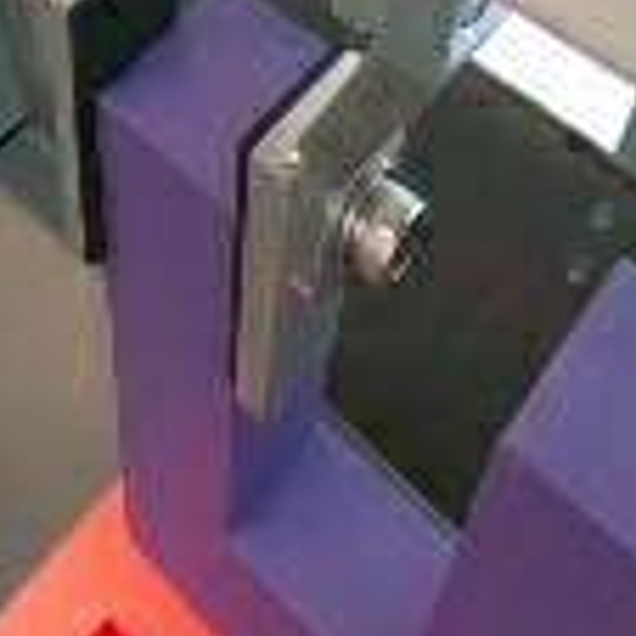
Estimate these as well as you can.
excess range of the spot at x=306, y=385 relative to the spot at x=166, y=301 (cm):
2.8
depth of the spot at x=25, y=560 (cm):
40.0
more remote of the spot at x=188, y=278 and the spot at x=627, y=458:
spot at x=188, y=278
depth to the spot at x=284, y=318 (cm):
13.2
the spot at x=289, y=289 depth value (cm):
12.9
